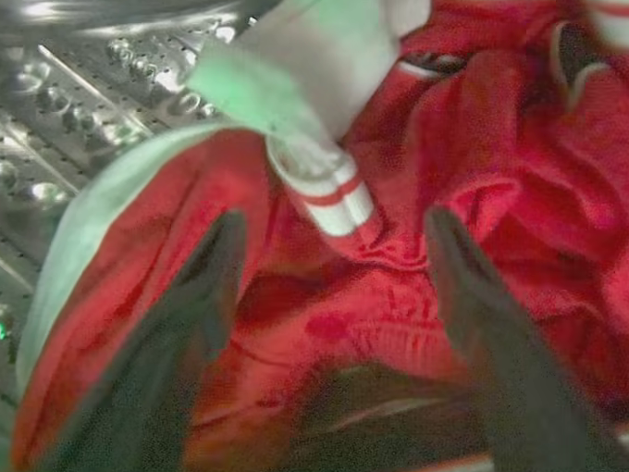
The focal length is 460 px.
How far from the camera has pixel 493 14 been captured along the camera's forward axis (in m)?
0.15

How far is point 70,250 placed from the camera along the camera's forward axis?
14.4 cm

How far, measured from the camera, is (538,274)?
13.4 centimetres

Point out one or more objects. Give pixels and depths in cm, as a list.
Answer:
- crumpled red jersey (542, 227): 13.5 cm

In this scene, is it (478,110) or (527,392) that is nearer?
(527,392)

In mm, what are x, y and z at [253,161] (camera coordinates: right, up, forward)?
(-18, 23, 138)

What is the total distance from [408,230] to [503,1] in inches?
3.62

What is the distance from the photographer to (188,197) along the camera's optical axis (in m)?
0.14

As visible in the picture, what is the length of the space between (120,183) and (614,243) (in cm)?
14.7

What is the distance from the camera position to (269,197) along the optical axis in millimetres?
138

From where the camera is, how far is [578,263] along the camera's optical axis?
5.15 inches

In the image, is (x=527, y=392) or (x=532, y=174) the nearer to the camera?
(x=527, y=392)

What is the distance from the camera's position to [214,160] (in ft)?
0.45

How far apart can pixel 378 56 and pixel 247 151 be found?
0.05 m

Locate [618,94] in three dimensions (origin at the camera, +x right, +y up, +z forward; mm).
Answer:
(90, 42, 125)

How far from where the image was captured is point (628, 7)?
122 mm

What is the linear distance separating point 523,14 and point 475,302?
0.12 m

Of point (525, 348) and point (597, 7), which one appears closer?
point (525, 348)
